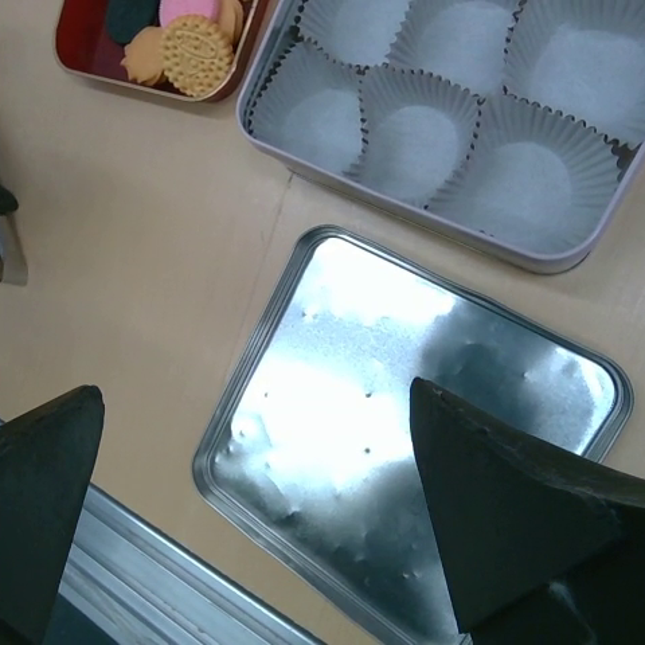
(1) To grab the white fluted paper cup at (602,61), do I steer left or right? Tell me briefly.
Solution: Right!
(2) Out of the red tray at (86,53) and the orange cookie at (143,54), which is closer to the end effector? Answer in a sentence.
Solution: I'd say the orange cookie.
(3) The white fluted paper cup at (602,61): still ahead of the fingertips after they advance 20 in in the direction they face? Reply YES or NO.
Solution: NO
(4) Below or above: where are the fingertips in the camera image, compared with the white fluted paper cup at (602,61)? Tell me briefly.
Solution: In the camera image, the fingertips are below the white fluted paper cup at (602,61).
